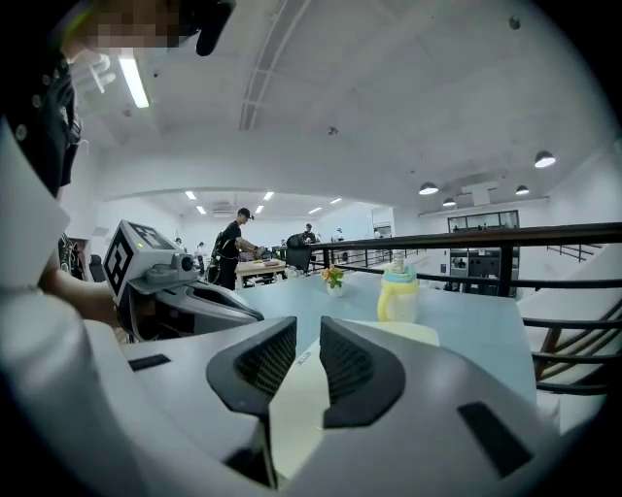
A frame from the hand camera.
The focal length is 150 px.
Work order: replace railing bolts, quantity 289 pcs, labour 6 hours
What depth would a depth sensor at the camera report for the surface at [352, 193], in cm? 360 cm
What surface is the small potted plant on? A pale blue tabletop
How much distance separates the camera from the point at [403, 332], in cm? 26 cm
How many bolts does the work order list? 289 pcs
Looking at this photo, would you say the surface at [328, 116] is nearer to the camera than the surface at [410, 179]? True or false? True
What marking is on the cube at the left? It has a black and white square marker pattern.
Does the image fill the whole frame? No, the corners are dark because of the wide, fisheye-like view.
